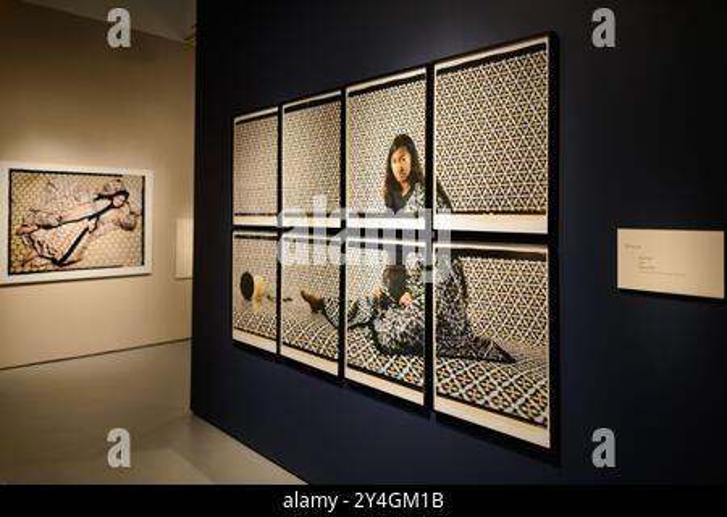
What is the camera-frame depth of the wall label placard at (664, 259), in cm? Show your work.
Edges: (616, 262), (724, 265)
Real size across the view ≈ 30.5 cm
Size in the image = √((724 - 616)² + (265 - 262)²) = 108 px
Focal length ≈ 530 px
Distance = focal length × real size / size in the image = 530 × 30.5 / 108 = 149.7 cm
